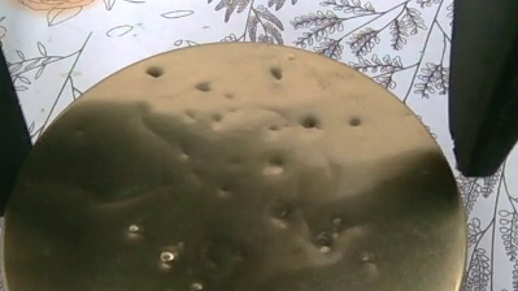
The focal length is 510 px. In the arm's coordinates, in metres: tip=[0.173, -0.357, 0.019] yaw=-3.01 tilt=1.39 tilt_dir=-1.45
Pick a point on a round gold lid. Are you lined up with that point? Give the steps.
Round gold lid: pixel (234, 246)
Spot straight below the gripper: (235, 274)
Error right in the picture ≈ -0.001 m
Error up in the picture ≈ -0.021 m (as if seen from straight overhead; perspective puts the point's pixel above the landing spot)
Picture right, in the arm's axes = (cos(yaw), sin(yaw)) = (cos(-3.01), sin(-3.01)) = (-0.991, -0.131)
Picture up, in the arm's axes = (-sin(yaw), cos(yaw)) = (0.131, -0.991)
Move = error right × picture right + error up × picture up = -0.001 × (-0.991, -0.131) + (-0.021) × (0.131, -0.991) = (-0.002, 0.021) m
Target = tip + move = (0.173, -0.357) + (-0.002, 0.021) = (0.171, -0.336) m
Length of the move = √((-0.002)² + 0.021²) = 0.021 m
Lined up (within 0.02 m)? 0.021 ≥ 0.02, so no
